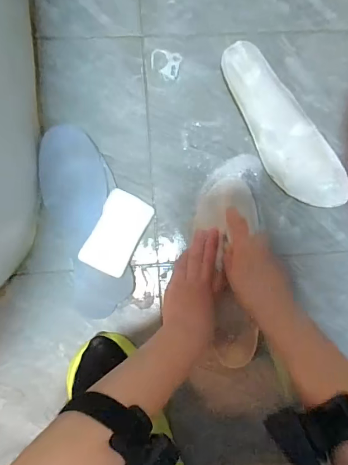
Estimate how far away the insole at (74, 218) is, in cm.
47.3
